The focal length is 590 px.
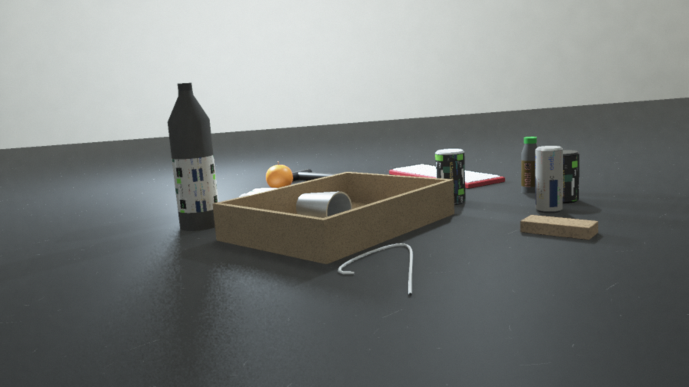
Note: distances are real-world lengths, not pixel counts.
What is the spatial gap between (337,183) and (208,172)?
312 mm

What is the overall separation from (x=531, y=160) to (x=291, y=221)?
68.1 centimetres

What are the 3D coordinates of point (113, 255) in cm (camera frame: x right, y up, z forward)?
(-43.4, -11.6, 111.2)

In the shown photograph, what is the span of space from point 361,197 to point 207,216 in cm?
37.0

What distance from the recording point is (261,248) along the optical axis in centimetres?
108.2

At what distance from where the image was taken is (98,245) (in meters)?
1.193

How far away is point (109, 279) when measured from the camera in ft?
3.180

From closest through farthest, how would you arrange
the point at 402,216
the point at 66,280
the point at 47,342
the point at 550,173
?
the point at 47,342
the point at 66,280
the point at 402,216
the point at 550,173

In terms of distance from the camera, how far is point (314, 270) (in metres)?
0.945

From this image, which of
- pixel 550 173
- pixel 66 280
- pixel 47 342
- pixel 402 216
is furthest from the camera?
pixel 550 173

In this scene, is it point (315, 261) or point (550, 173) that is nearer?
point (315, 261)

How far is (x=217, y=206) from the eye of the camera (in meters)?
1.149

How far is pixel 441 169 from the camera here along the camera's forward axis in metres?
1.342

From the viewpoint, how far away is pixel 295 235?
3.320ft

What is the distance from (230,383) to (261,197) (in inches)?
26.18

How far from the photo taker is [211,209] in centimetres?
127.1

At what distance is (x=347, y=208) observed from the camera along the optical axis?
120.6 cm

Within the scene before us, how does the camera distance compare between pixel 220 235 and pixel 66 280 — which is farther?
pixel 220 235

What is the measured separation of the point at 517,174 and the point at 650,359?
3.707 ft

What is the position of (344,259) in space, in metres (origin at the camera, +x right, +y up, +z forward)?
(0.001, -0.111, 0.991)

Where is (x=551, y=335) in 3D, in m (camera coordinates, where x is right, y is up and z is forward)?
(0.232, -0.160, 0.662)

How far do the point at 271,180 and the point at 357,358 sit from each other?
1.062m

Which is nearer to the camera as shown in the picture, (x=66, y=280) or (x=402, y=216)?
(x=66, y=280)
